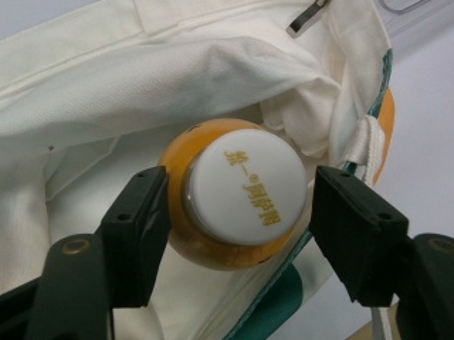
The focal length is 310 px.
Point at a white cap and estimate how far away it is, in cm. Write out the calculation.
Position in the image: (247, 186)
Edges: (189, 187), (305, 187)
Size in pixels = 305 - 189 = 116 px
True size: about 2.7 cm
Distance from the camera = focal length * true size / size in pixels = 310 * 2.7 / 116 = 7.2 cm
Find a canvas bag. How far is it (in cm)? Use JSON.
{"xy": [48, 115], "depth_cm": 14.7}
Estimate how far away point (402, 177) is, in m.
0.26
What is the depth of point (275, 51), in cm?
17.7
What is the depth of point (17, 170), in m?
0.19
